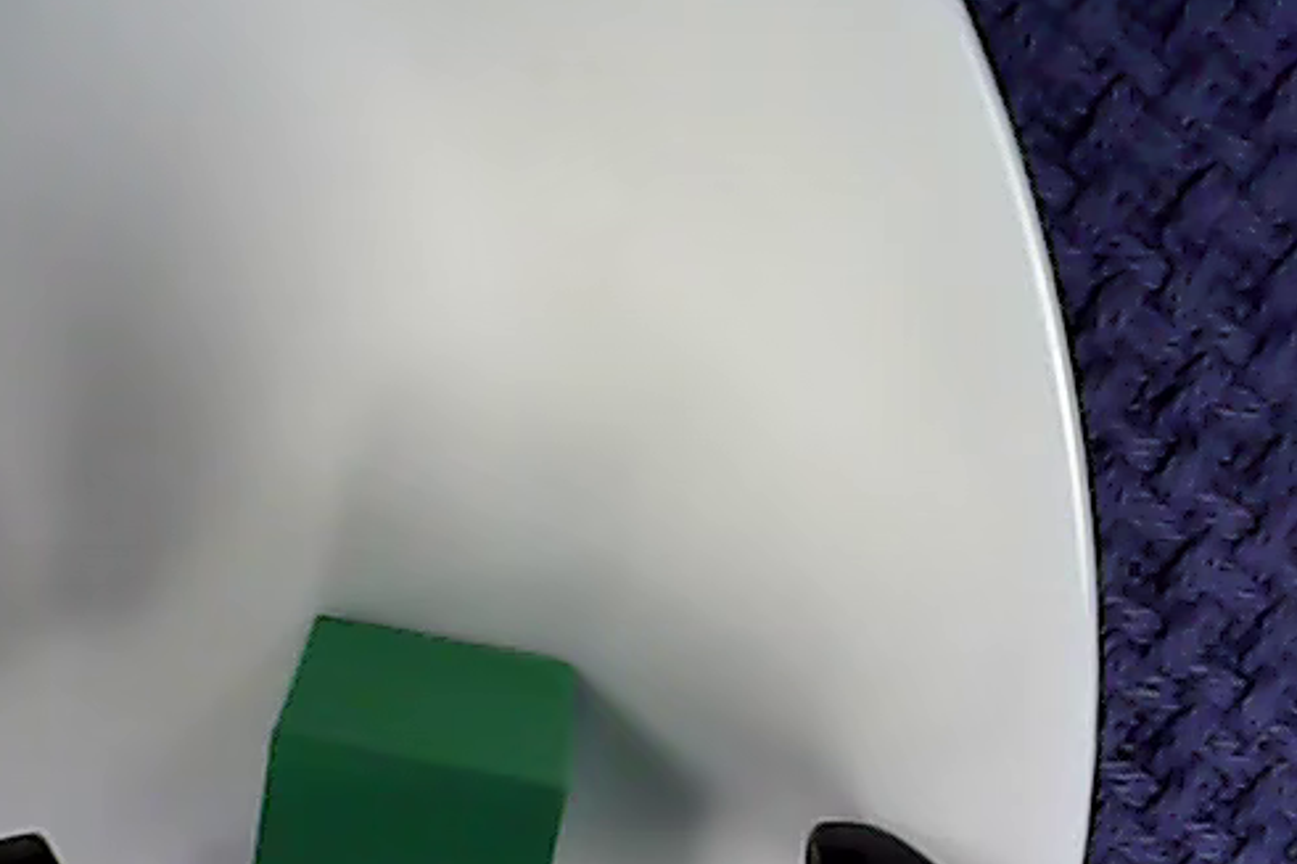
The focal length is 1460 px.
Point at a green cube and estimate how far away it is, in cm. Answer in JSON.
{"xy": [423, 751], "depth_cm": 9.9}
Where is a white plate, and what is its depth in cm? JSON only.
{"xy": [582, 305], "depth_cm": 10.5}
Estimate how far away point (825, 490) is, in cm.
11.1
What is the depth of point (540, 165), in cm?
10.0
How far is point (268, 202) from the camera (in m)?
0.100
